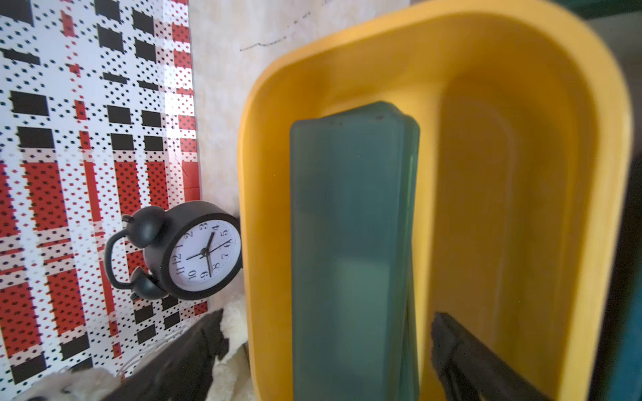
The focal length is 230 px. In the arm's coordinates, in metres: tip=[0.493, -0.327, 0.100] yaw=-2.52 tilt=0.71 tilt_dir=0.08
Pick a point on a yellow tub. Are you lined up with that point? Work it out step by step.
Yellow tub: pixel (533, 171)
Spot straight below the gripper: (358, 292)
Offset right in the image ≈ 0.068 m
Offset up in the image ≈ 0.059 m
Image right, in the arm's axes = (cos(yaw), sin(yaw)) = (cos(-2.52), sin(-2.52)) = (-0.813, -0.582)
Image up, in the arm's axes = (-sin(yaw), cos(yaw)) = (0.582, -0.813)
Move = offset right × image right + offset up × image up = 0.068 × (-0.813, -0.582) + 0.059 × (0.582, -0.813) = (-0.021, -0.088) m
Target = tip + move = (0.493, -0.327) + (-0.021, -0.088) = (0.472, -0.415) m
Distance to move = √((-0.021)² + (-0.088)²) = 0.090 m
Lined up (within 0.02 m)? 0.090 ≥ 0.02, so no
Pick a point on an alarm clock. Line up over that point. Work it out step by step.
Alarm clock: pixel (188, 238)
Spot straight below the gripper: (358, 292)
Offset right in the image ≈ -0.176 m
Offset up in the image ≈ 0.000 m
Image right, in the arm's axes = (cos(yaw), sin(yaw)) = (cos(-2.52), sin(-2.52)) = (-0.813, -0.582)
Image up, in the arm's axes = (-sin(yaw), cos(yaw)) = (0.582, -0.813)
Move = offset right × image right + offset up × image up = -0.176 × (-0.813, -0.582) + 0.000 × (0.582, -0.813) = (0.143, 0.102) m
Target = tip + move = (0.493, -0.327) + (0.143, 0.102) = (0.636, -0.225) m
Distance to move = √(0.143² + 0.102²) = 0.176 m
Lined up before moving (within 0.02 m)? 0.176 ≥ 0.02, so no
